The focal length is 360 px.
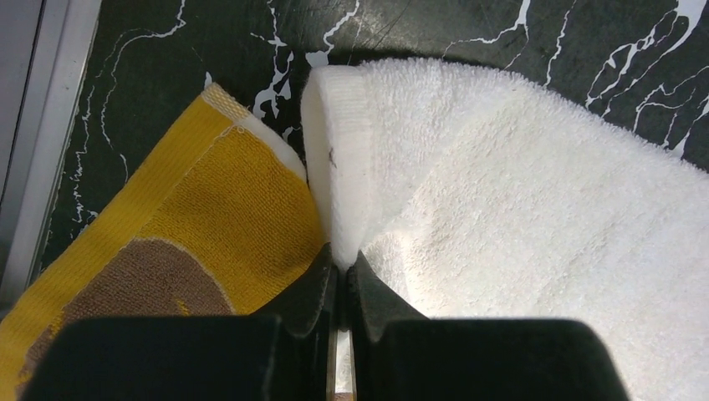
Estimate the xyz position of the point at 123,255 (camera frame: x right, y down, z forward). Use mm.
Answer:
(-85, 20, 136)

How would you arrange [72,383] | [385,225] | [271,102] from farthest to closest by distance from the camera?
[385,225]
[271,102]
[72,383]

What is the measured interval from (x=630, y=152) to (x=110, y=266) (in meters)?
0.226

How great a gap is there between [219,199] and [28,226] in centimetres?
7.8

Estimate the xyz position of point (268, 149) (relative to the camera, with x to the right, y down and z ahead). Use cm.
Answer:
(-2.8, -2.0, 13.0)

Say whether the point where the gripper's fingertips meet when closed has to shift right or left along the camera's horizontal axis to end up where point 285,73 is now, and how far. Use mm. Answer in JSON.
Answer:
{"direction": "left", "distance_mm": 20}

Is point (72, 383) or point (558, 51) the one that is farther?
point (558, 51)

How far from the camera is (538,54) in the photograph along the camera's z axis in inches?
5.34

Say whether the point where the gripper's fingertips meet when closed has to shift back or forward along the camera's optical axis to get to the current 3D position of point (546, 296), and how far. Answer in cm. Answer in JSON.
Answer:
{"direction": "forward", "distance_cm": 4.4}

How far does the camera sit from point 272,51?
122mm

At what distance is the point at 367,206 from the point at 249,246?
0.161 feet

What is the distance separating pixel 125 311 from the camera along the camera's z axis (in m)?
0.142

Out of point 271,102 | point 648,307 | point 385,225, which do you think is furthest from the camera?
point 648,307

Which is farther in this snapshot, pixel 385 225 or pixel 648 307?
pixel 648 307

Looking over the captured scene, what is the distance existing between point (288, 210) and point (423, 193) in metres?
0.056

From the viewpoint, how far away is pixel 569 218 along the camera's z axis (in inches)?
6.87

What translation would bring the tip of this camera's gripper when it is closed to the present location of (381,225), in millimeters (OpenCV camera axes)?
(16, -10, 1)

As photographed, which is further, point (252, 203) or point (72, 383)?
point (252, 203)

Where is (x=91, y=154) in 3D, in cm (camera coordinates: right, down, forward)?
(-9.3, -1.8, 13.0)

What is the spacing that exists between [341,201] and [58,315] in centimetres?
11.7

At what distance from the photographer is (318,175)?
0.133m

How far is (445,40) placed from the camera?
128 mm

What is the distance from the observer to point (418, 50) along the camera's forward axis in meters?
0.129

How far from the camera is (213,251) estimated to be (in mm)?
141

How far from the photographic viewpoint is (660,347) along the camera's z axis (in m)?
0.231

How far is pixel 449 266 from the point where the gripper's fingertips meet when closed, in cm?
5.5

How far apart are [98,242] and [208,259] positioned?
0.041 m
